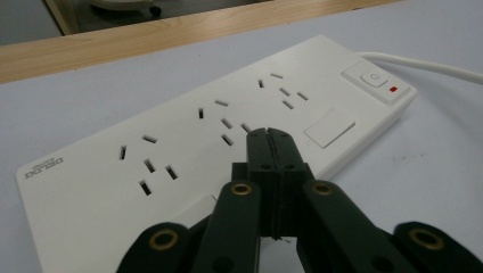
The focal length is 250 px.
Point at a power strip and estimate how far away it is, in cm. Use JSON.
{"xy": [138, 178], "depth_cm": 11.0}
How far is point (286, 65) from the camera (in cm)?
16.9
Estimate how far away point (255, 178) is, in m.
0.079
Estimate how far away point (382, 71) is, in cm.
17.0
